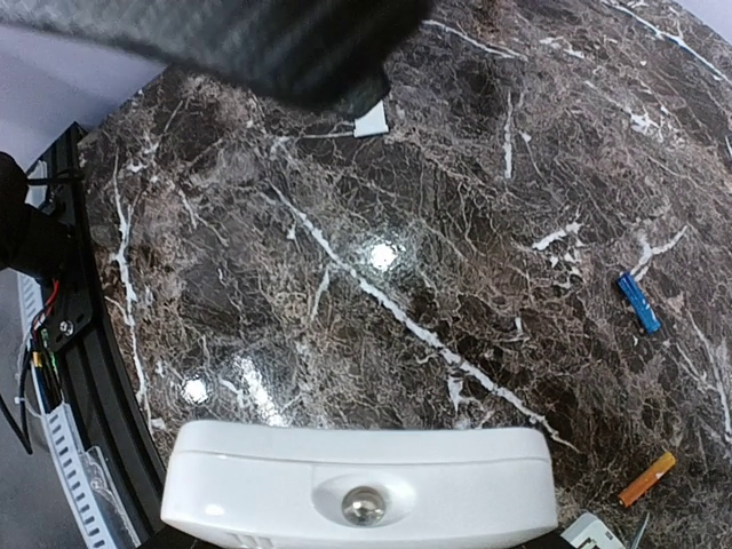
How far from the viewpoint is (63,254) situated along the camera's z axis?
30.5 cm

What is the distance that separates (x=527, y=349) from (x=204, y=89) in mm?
379

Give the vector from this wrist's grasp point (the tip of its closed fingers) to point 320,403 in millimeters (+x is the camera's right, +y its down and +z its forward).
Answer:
(-22, 27, 140)

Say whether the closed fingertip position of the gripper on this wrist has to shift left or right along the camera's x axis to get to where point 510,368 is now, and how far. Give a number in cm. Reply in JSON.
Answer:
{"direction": "right", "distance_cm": 9.2}

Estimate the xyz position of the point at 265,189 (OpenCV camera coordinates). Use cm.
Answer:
(-6.9, -6.7, 29.3)

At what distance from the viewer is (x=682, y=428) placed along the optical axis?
0.576 ft

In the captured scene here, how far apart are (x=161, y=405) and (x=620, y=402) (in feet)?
1.020

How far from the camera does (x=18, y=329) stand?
0.313m

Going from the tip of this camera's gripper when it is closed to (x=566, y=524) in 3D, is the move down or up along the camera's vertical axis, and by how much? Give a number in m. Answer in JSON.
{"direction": "down", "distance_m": 0.096}

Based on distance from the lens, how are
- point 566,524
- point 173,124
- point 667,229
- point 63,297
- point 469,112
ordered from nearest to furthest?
point 566,524, point 667,229, point 469,112, point 63,297, point 173,124

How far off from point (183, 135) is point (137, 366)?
21.8 centimetres

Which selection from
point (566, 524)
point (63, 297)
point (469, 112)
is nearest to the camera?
point (566, 524)

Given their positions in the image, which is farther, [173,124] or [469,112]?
[173,124]

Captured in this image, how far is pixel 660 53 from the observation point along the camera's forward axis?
0.860 feet

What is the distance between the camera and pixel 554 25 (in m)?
0.294

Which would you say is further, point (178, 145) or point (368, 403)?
point (178, 145)

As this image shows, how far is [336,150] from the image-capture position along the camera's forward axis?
0.291 metres

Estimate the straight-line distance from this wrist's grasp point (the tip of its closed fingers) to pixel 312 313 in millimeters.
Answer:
164

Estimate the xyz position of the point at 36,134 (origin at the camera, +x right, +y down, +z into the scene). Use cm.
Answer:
(-43.4, -19.2, 38.6)

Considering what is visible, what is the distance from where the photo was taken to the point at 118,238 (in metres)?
0.316

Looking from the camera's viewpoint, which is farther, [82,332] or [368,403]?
[82,332]

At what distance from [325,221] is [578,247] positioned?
174mm

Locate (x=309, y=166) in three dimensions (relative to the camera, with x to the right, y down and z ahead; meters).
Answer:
(-0.035, -0.083, 0.292)

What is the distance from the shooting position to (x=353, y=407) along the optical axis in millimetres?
228

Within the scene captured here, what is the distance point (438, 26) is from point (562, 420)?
347 mm

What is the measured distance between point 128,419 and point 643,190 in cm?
42.5

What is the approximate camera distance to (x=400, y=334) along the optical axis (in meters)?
0.237
